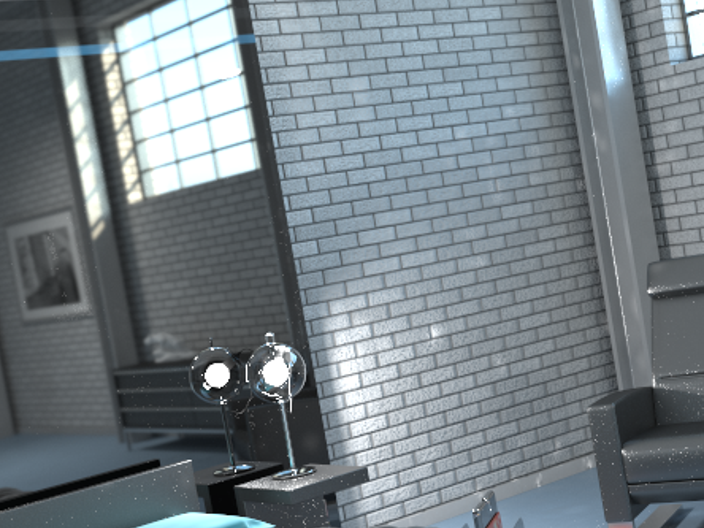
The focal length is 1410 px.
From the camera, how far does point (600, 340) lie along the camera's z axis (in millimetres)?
7549

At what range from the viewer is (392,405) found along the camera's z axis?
6636 millimetres

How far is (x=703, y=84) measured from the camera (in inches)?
282

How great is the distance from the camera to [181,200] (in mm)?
5846

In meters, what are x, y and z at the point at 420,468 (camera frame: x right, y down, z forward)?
(0.33, 0.98, 6.71)

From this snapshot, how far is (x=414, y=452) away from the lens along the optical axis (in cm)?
669

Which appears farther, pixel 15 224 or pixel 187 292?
pixel 187 292

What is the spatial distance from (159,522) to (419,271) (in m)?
2.07

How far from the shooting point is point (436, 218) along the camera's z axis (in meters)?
6.91

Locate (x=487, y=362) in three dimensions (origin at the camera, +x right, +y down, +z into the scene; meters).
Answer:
(0.68, 0.49, 7.03)

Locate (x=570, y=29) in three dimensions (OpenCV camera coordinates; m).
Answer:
(1.13, -1.22, 7.44)

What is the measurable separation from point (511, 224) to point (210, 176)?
191cm

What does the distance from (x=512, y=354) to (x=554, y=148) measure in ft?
3.72

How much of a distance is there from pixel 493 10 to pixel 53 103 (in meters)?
2.65

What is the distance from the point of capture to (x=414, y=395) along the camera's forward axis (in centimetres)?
672

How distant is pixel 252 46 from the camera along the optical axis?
20.1ft

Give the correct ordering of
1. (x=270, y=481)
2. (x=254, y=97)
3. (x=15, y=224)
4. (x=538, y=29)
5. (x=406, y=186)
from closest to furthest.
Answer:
1. (x=15, y=224)
2. (x=270, y=481)
3. (x=254, y=97)
4. (x=406, y=186)
5. (x=538, y=29)

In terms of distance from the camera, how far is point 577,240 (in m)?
7.51

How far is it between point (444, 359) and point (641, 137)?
1.69m

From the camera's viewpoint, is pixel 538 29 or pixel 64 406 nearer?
pixel 64 406

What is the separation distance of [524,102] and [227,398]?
2.46 meters

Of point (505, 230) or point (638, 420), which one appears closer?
point (638, 420)

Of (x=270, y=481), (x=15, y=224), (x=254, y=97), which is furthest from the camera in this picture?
(x=254, y=97)
